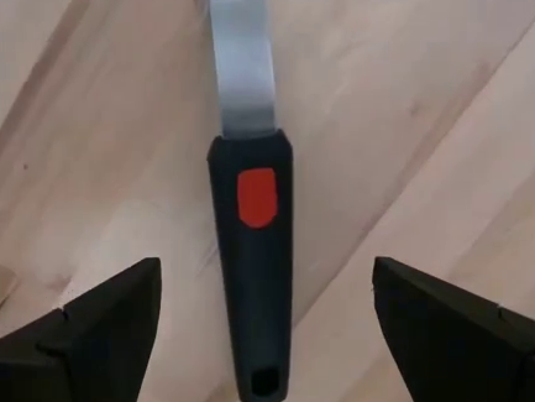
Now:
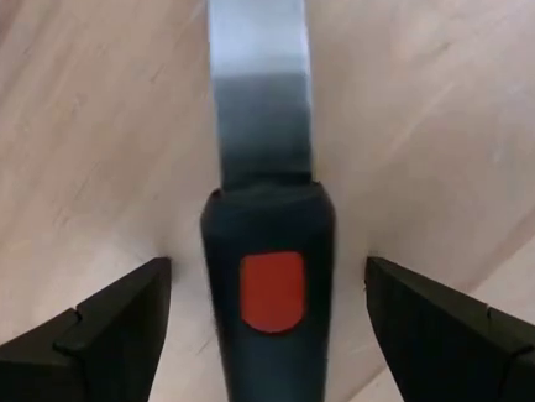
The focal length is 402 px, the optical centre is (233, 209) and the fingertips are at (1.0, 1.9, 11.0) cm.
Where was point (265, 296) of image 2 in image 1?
[257, 199]
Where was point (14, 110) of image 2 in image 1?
[66, 98]
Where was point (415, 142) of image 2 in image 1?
[335, 114]
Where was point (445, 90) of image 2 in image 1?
[350, 77]
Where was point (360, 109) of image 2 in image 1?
[299, 92]
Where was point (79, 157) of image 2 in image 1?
[111, 131]
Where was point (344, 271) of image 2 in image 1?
[298, 193]
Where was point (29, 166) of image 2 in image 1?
[73, 139]
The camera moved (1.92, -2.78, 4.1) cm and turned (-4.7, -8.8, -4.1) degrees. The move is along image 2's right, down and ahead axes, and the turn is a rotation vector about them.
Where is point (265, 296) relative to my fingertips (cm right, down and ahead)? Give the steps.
In image 1: (257, 199)
Lens distortion: small
With the camera's turn undone = (257, 199) rotated by (4.7, 8.8, 4.1) degrees = (322, 169)
Parallax in y = 169 − 296 = -127 px
Pixels from centre = 169 − 209 = -40 px
Depth = (focal length × move down − pixels from centre × move ahead) ÷ parallax = (402 × (-2.78) − (-40) × 4.1) ÷ (-127) = (-1117.56 − (-164)) ÷ (-127) = -953.56 ÷ (-127) = 7.5 cm
Right of the camera = (x − centre x) × depth ÷ focal length = (265 − 233) × 7.5 ÷ 402 = 0.6 cm
Down from the camera = (y − centre y) × depth ÷ focal length = (296 − 209) × 7.5 ÷ 402 = 1.6 cm
From the fingertips = (right, down, depth) − fingertips = (0.6, 1.6, 7.5) − (1.0, 1.9, 11.0) = (-0.4, -0.3, -3.5) cm
Between the fingers? maybe
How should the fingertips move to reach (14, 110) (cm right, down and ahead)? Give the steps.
In image 1: (66, 98)
Lens distortion: small
With the camera's turn undone = (66, 98) rotated by (4.7, 8.8, 4.1) degrees = (140, 59)
Parallax in x = 140 − 14 = 126 px
Pixels from centre = 140 − 233 = -93 px
Depth = (focal length × move right − pixels from centre × move ahead) ÷ parallax = (402 × 1.92 − (-93) × 4.1) ÷ 126 = (771.84 − (-381.3)) ÷ 126 = 1153.14 ÷ 126 = 9.2 cm
Right of the camera = (x − centre x) × depth ÷ focal length = (14 − 233) × 9.2 ÷ 402 = -5.0 cm
Down from the camera = (y − centre y) × depth ÷ focal length = (110 − 209) × 9.2 ÷ 402 = -2.3 cm
From the fingertips = (right, down, depth) − fingertips = (-5.0, -2.3, 9.2) − (1.0, 1.9, 11.0) = (-6.0, -4.2, -1.8) cm
Between the fingers? no
